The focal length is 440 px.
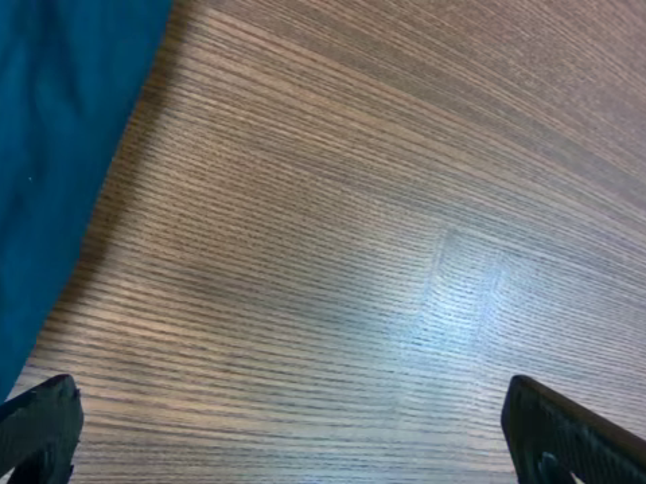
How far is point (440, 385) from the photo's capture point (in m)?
0.193

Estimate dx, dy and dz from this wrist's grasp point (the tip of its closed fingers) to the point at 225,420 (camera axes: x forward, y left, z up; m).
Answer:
(0.054, 0.027, -0.028)

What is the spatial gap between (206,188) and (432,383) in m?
0.126

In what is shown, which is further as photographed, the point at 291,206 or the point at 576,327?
the point at 576,327

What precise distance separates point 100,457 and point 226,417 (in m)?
0.041

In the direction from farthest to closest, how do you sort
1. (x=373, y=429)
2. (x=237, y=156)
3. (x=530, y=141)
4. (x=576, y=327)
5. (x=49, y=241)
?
(x=576, y=327) > (x=530, y=141) > (x=373, y=429) > (x=237, y=156) > (x=49, y=241)

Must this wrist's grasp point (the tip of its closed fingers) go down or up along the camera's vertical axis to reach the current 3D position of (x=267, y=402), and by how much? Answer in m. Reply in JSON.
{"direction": "down", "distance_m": 0.024}

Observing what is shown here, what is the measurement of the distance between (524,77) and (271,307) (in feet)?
0.506

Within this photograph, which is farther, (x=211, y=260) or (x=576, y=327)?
(x=576, y=327)

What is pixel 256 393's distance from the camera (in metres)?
0.153

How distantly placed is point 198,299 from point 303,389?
0.053 meters

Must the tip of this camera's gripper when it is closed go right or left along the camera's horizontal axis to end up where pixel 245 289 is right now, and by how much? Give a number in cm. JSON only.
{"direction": "left", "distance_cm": 2.0}

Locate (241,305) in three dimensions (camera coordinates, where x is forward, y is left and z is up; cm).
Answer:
(14.9, 2.8, -2.2)

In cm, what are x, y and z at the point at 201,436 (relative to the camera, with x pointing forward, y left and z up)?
(14.5, 4.1, -6.6)

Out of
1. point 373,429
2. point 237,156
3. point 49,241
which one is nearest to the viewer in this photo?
point 49,241

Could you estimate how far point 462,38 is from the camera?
0.604ft

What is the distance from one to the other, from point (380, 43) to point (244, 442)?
6.10 inches

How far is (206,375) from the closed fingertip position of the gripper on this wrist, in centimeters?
6.0

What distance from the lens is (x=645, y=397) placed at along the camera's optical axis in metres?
0.269

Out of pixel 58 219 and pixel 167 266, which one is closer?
pixel 58 219

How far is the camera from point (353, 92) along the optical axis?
162 millimetres

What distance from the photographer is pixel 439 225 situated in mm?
186

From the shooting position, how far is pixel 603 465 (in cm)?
6.9

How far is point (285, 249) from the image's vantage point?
0.507 feet

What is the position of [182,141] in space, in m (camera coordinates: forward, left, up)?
(0.136, 0.045, 0.032)

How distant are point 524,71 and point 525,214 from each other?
0.212ft

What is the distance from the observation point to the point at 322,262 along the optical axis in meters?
0.162
